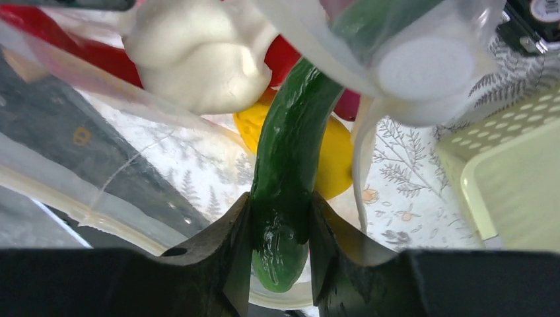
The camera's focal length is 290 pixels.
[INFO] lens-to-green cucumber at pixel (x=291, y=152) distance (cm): 10.9
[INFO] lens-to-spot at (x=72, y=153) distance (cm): 31.7
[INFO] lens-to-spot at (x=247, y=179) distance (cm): 30.7
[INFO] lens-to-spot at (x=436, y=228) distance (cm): 30.0
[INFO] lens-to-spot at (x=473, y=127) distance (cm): 25.7
